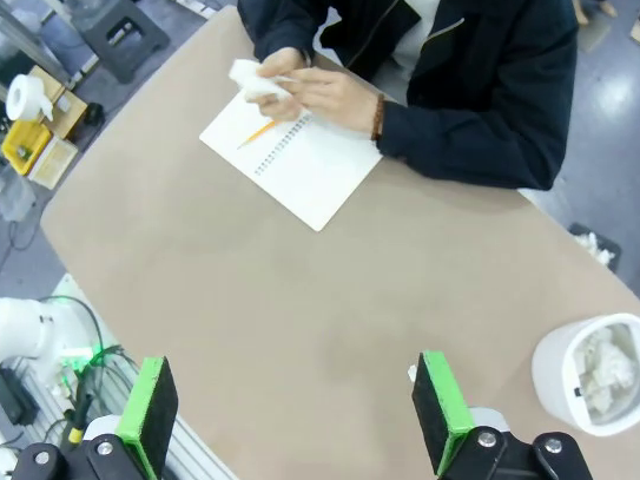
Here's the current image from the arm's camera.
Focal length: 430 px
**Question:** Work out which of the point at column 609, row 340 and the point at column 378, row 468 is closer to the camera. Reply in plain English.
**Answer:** In this photo, of the point at column 609, row 340 and the point at column 378, row 468, the one closer to the camera is the point at column 609, row 340.

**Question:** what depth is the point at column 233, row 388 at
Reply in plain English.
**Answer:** The picture puts the point at column 233, row 388 at a depth of 601 mm.

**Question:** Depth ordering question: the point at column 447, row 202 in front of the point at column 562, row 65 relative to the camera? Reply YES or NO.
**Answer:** NO.

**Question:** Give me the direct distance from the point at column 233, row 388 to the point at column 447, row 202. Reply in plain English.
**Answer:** Taking depth into account, the point at column 233, row 388 and the point at column 447, row 202 are 415 mm apart.

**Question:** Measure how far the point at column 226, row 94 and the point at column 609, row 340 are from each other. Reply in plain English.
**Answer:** The point at column 226, row 94 and the point at column 609, row 340 are 713 mm apart.

